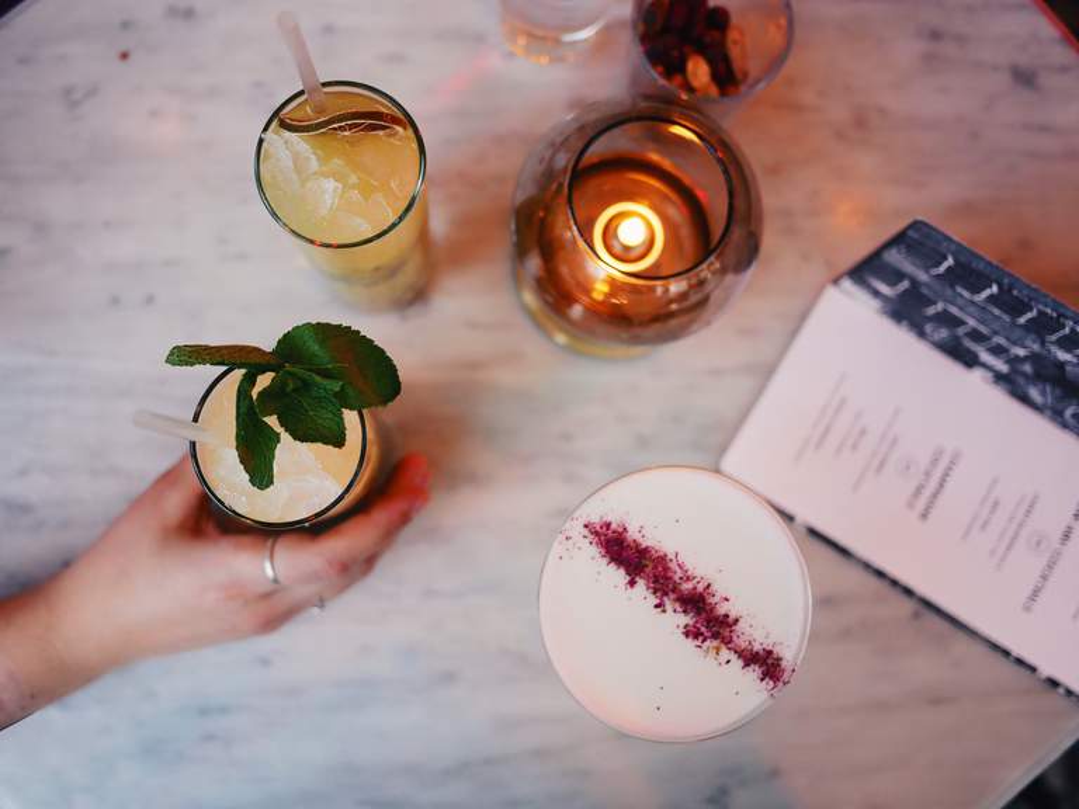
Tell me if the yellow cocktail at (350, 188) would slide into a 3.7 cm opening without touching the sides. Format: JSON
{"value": false}
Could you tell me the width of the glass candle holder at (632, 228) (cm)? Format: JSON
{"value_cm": 11.2}
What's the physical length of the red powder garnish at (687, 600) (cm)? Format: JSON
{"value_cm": 9.1}
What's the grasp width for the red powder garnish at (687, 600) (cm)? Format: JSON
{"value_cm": 1.5}
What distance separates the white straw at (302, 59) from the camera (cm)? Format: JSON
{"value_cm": 37.6}
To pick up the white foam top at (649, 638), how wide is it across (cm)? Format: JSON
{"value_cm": 9.5}
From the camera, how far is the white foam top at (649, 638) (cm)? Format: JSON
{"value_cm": 37.9}
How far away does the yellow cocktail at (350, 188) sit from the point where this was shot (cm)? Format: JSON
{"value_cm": 41.6}
